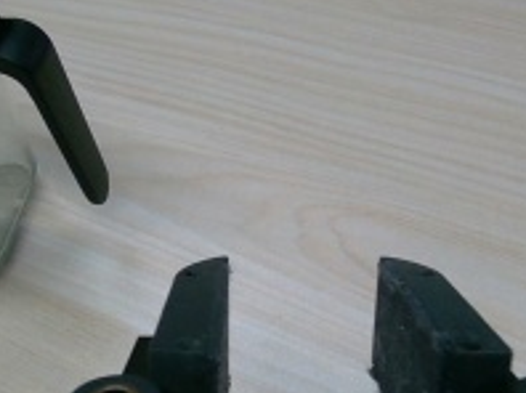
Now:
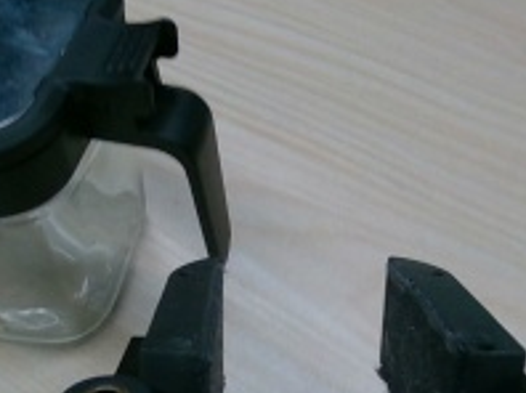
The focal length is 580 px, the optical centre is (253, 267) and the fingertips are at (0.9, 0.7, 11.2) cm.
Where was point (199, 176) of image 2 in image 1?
[43, 95]
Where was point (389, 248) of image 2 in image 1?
[275, 181]
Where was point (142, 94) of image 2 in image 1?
out of view
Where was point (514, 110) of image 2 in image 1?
[393, 56]
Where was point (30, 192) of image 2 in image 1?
out of view
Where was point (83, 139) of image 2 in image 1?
out of view
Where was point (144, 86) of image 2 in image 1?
out of view
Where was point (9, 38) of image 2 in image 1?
out of view
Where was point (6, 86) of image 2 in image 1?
out of view
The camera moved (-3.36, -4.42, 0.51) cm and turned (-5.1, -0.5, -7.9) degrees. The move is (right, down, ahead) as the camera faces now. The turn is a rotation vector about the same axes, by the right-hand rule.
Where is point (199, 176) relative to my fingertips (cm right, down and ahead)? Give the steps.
Same point in image 1: (43, 95)
Lens distortion: small
Corrected for the turn = (43, 95) rotated by (5.1, 0.5, 7.9) degrees = (72, 10)
Disparity in y = 10 - 176 = -166 px
Pixels from centre = 10 - 267 = -257 px
Depth = (focal length * move down - pixels from centre * move ahead) / disparity = (580 * (-4.42) - (-257) * 0.51) / (-166) = (-2563.6 - (-131.07)) / (-166) = -2432.53 / (-166) = 14.7 cm
Right of the camera = (x - centre x) * depth / focal length = (199 - 253) * 14.7 / 580 = -1.4 cm
Down from the camera = (y - centre y) * depth / focal length = (176 - 267) * 14.7 / 580 = -2.3 cm
Offset = (right, down, depth) - fingertips = (-1.4, -2.3, 14.7) - (0.9, 0.7, 11.2) = (-2.3, -3.0, 3.5) cm
Between the fingers? no
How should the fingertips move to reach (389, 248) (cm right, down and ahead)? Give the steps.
Same point in image 1: (275, 181)
Lens distortion: small
Corrected for the turn = (275, 181) rotated by (5.1, 0.5, 7.9) degrees = (296, 132)
Disparity in y = 132 - 248 = -116 px
Pixels from centre = 132 - 267 = -135 px
Depth = (focal length * move down - pixels from centre * move ahead) / disparity = (580 * (-4.42) - (-135) * 0.51) / (-116) = (-2563.6 - (-68.85)) / (-116) = -2494.75 / (-116) = 21.5 cm
Right of the camera = (x - centre x) * depth / focal length = (389 - 253) * 21.5 / 580 = 5.0 cm
Down from the camera = (y - centre y) * depth / focal length = (248 - 267) * 21.5 / 580 = -0.7 cm
Offset = (right, down, depth) - fingertips = (5.0, -0.7, 21.5) - (0.9, 0.7, 11.2) = (4.1, -1.4, 10.3) cm
Between the fingers? no
